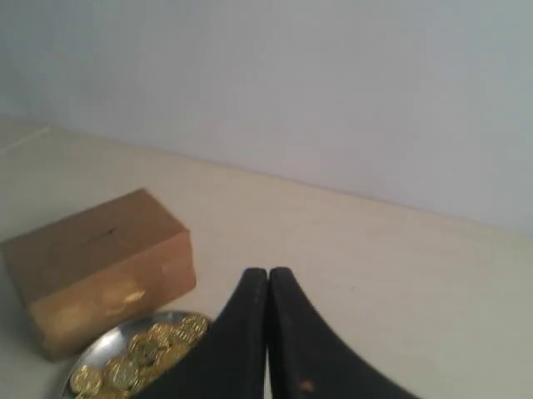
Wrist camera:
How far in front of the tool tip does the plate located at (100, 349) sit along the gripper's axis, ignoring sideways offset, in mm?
Around 283 millimeters
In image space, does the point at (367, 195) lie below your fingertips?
No
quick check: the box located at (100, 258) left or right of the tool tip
Left
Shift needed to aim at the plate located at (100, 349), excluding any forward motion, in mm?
Left 189 millimeters; down 274 millimeters
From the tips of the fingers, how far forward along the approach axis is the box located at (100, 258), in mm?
Around 309 millimeters
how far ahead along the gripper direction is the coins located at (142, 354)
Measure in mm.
Around 277 millimeters
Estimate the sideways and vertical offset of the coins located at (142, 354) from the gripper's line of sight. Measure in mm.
Left 139 millimeters; down 276 millimeters
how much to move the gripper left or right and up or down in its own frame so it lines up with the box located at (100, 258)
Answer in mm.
Left 184 millimeters; down 169 millimeters
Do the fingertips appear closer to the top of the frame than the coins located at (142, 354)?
Yes
